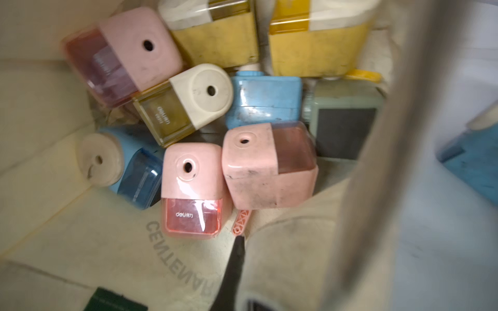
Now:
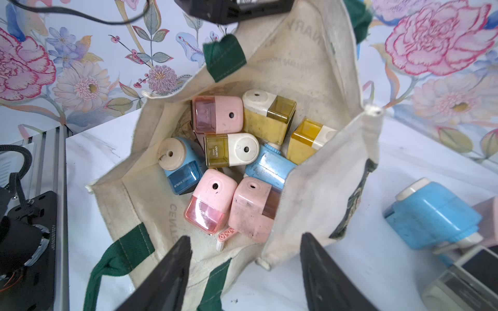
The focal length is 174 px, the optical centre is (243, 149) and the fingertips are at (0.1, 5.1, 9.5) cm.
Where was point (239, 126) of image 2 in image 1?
[174, 59]
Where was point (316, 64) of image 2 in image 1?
out of view
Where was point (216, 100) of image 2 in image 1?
[105, 30]
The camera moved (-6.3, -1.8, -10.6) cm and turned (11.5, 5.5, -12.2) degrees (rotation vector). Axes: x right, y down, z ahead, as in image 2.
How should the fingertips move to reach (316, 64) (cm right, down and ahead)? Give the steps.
Same point in image 1: out of view, so can't triangulate
Depth by eye ≈ 21.2 cm
Right of the camera ≈ 8.9 cm
Down from the camera ≈ -9.6 cm
Offset = (right, down, depth) − fingertips = (8.9, -9.6, 21.2) − (0.1, 5.1, 9.5) = (8.8, -14.7, 11.7) cm
Between the fingers? no
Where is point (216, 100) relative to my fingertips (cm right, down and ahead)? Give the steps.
Same point in image 1: (105, 30)
Lens distortion: small
With the camera's turn undone = (105, 30) rotated by (-11.5, -5.5, 12.2) degrees = (120, 44)
Parallax in x = 120 − 216 = -96 px
Pixels from centre = 120 − 243 = -123 px
Depth = (focal length × move right − pixels from centre × move ahead) ÷ parallax = (174 × (-6.3) − (-123) × (-10.6)) ÷ (-96) = (-1096.2 − 1303.8) ÷ (-96) = -2400 ÷ (-96) = 25.0 cm
Right of the camera ≈ -3.8 cm
Down from the camera ≈ -6.5 cm
Offset = (right, down, depth) − fingertips = (-3.8, -6.5, 25.0) − (0.1, 5.1, 9.5) = (-3.9, -11.6, 15.5) cm
Between the fingers? no
